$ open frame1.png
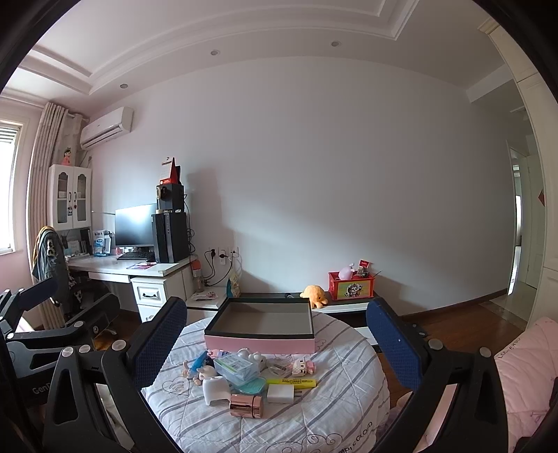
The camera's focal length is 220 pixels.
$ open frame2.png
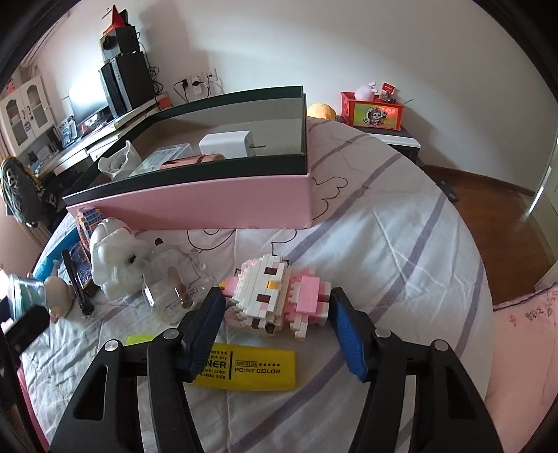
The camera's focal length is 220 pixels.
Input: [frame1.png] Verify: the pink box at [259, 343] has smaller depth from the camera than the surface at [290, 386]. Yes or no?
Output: no
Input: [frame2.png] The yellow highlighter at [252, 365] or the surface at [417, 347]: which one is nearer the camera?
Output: the surface at [417, 347]
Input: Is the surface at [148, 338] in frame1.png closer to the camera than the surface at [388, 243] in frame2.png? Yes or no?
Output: yes
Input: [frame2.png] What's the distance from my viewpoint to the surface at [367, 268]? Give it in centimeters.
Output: 12.5 centimetres
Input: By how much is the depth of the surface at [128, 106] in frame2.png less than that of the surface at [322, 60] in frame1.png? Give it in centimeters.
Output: 70.3 centimetres
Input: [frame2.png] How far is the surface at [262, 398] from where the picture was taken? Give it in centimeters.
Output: 8.5 centimetres
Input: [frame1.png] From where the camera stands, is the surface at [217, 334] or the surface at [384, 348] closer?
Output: the surface at [384, 348]
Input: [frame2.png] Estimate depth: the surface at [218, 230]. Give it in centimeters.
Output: 16.5 centimetres
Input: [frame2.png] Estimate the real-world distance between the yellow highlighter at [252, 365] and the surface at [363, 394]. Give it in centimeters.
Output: 5.8 centimetres
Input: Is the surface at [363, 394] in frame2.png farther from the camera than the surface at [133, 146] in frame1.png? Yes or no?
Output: no
